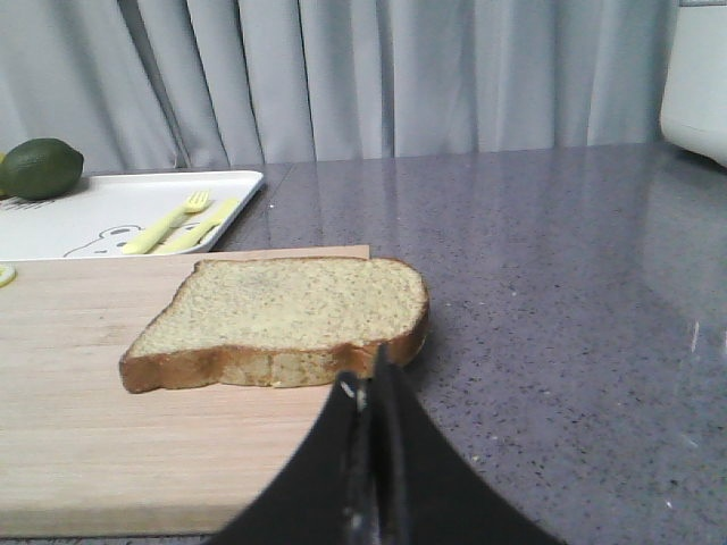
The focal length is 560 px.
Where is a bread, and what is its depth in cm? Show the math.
Location: (286, 323)
Endpoints: (145, 327), (427, 317)
Size in the image = √((427 - 145)² + (327 - 317)²) = 282 px
Actual size ≈ 14.1 cm
Depth = focal length · actual size / size in the image = 560 · 14.1 / 282 = 28.0 cm
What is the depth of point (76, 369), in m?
0.283
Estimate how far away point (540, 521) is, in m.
0.201
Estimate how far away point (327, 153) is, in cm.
77.0
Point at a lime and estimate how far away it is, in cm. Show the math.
Location: (41, 169)
Endpoints: (42, 139), (42, 199)
Size in the image = 199 - 139 = 60 px
Actual size ≈ 6.7 cm
Depth = focal length · actual size / size in the image = 560 · 6.7 / 60 = 62.5 cm
